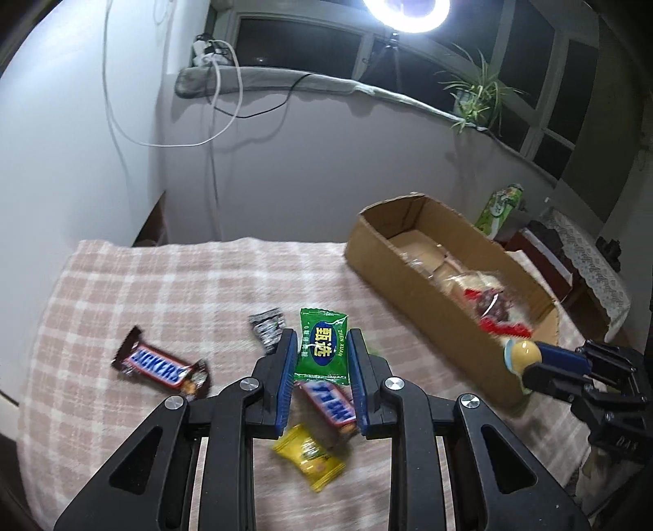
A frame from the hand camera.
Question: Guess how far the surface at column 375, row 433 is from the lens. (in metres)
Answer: 0.07 metres

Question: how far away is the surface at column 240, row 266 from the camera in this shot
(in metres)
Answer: 0.25 metres

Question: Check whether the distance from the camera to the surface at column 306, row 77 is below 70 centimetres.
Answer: yes

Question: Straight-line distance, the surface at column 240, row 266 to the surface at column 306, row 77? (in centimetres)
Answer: 48 centimetres

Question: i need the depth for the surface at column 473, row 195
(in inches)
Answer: 30 inches

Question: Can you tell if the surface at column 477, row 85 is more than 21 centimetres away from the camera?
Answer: yes

